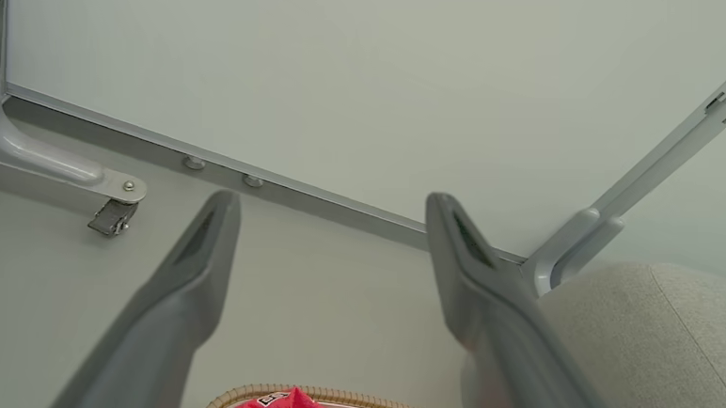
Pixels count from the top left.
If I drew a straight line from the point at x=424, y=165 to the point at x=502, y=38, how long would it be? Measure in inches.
about 9.0in
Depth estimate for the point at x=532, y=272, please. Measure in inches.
about 36.4in
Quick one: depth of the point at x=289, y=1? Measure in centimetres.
about 55.4cm
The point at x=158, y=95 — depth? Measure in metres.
about 0.622m
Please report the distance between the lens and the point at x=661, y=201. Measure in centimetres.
about 86.0cm
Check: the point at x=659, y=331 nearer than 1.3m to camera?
yep
